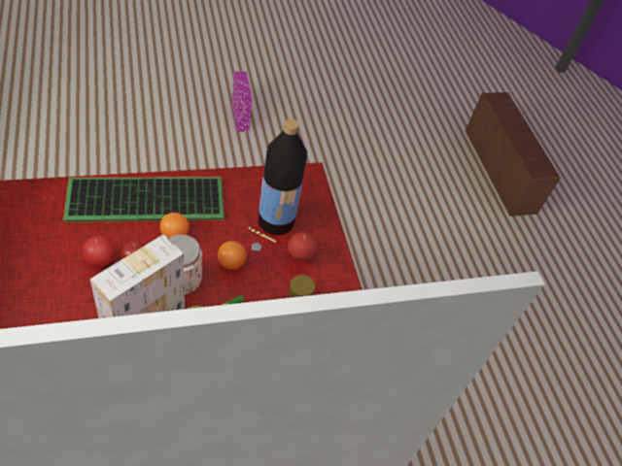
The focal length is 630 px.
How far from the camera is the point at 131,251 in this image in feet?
4.42

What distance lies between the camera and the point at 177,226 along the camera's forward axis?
1.41m

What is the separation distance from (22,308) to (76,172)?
1.44m

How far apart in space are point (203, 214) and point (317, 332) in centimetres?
80.0

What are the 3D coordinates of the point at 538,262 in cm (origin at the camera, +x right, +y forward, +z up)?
(95.8, 266.9, -12.5)

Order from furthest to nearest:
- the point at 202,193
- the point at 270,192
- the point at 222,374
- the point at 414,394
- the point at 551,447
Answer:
1. the point at 551,447
2. the point at 202,193
3. the point at 270,192
4. the point at 414,394
5. the point at 222,374

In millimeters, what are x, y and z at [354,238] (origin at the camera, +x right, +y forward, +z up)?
(178, 2608, -22)

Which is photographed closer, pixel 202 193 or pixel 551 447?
pixel 202 193

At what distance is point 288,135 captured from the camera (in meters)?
1.29

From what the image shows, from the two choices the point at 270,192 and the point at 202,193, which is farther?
the point at 202,193

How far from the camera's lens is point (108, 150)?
2715mm

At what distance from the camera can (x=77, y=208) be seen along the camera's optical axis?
145.0 centimetres

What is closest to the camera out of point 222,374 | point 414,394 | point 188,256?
point 222,374

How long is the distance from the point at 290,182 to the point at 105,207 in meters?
0.44

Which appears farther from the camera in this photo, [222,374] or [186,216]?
[186,216]

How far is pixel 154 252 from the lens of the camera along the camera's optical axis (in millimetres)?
1151

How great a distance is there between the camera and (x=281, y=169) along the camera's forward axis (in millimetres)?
1331

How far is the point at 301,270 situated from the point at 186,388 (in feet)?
2.22

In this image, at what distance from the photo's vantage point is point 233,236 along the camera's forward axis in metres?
1.48

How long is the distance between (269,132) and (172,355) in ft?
7.52

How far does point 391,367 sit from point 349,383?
0.06m

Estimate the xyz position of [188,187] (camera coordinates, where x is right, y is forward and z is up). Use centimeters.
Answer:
(-29.7, 153.2, 10.9)

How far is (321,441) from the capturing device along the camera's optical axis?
106.1 centimetres
